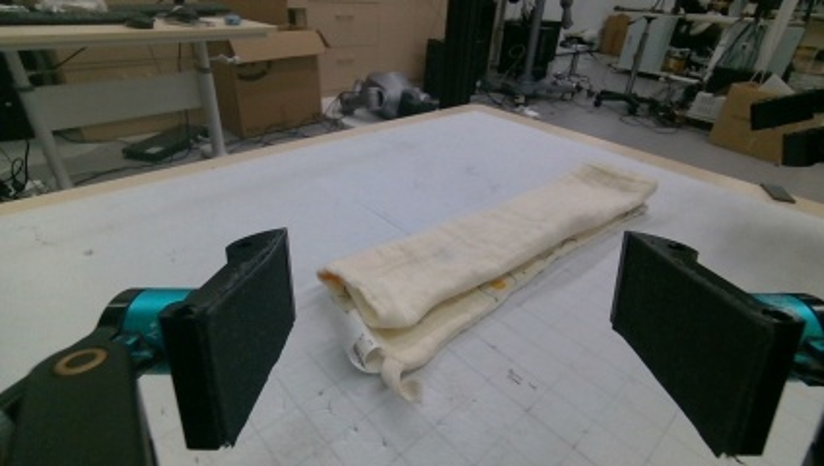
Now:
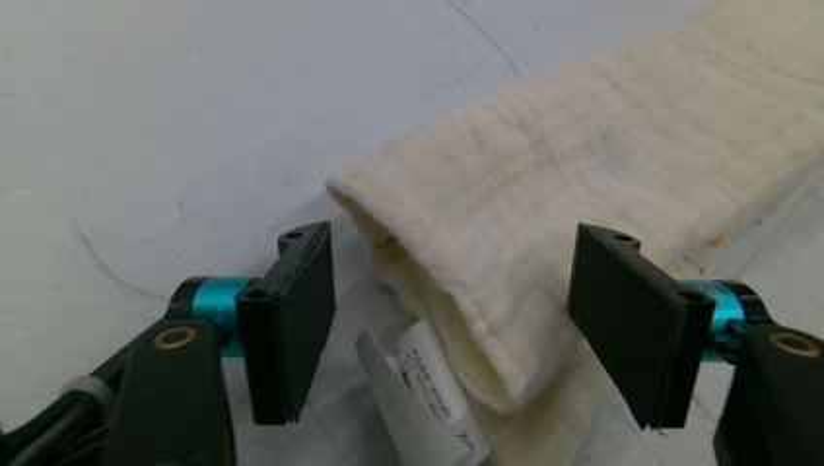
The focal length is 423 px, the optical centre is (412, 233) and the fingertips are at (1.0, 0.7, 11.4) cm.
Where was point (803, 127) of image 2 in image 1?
[529, 235]
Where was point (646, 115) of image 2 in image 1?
[462, 241]
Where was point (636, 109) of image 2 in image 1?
[457, 239]
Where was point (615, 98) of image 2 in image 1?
[447, 236]
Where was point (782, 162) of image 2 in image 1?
[519, 247]
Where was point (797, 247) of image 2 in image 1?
[555, 290]
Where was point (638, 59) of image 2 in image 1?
[460, 222]
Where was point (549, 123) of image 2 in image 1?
[414, 247]
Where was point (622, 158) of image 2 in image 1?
[450, 257]
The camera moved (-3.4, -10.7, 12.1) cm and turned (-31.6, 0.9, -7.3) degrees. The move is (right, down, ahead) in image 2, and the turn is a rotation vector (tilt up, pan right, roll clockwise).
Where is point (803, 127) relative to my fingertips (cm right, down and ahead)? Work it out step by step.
Same point in image 1: (529, 235)
Lens distortion: small
Corrected for the turn = (529, 235) rotated by (31.6, -0.9, 7.3) degrees = (555, -5)
Parallax in x = 555 − 803 = -248 px
Pixels from centre = 555 − 412 = 143 px
Depth = (focal length × move right − pixels from centre × move ahead) ÷ parallax = (423 × (-3.4) − 143 × 12.1) ÷ (-248) = (-1438.2 − 1730.3) ÷ (-248) = -3168.5 ÷ (-248) = 12.8 cm
Right of the camera = (x − centre x) × depth ÷ focal length = (803 − 412) × 12.8 ÷ 423 = 11.8 cm
Down from the camera = (y − centre y) × depth ÷ focal length = (127 − 233) × 12.8 ÷ 423 = -3.2 cm
Offset = (right, down, depth) − fingertips = (11.8, -3.2, 12.8) − (1.0, 0.7, 11.4) = (10.8, -3.9, 1.4) cm
Between the fingers? no
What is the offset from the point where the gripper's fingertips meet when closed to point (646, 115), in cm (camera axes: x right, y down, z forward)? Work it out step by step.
Same point in image 1: (462, 241)
Lens distortion: small
Corrected for the turn = (462, 241) rotated by (31.6, -0.9, 7.3) degrees = (477, -8)
Parallax in x = 477 − 646 = -169 px
Pixels from centre = 477 − 412 = 65 px
Depth = (focal length × move right − pixels from centre × move ahead) ÷ parallax = (423 × (-3.4) − 65 × 12.1) ÷ (-169) = (-1438.2 − 786.5) ÷ (-169) = -2224.7 ÷ (-169) = 13.2 cm
Right of the camera = (x − centre x) × depth ÷ focal length = (646 − 412) × 13.2 ÷ 423 = 7.3 cm
Down from the camera = (y − centre y) × depth ÷ focal length = (115 − 233) × 13.2 ÷ 423 = -3.7 cm
Offset = (right, down, depth) − fingertips = (7.3, -3.7, 13.2) − (1.0, 0.7, 11.4) = (6.3, -4.4, 1.8) cm
Between the fingers? no
